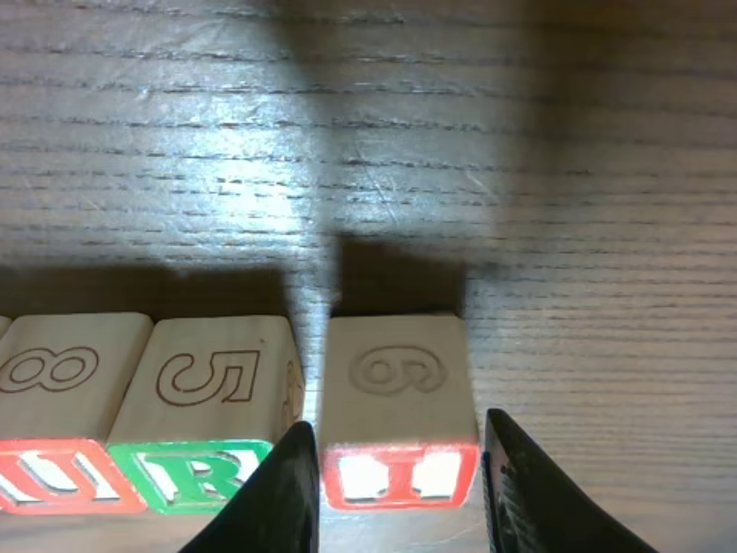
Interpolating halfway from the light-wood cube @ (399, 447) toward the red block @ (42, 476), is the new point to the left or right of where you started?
left
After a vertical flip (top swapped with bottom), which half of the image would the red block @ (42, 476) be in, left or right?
left
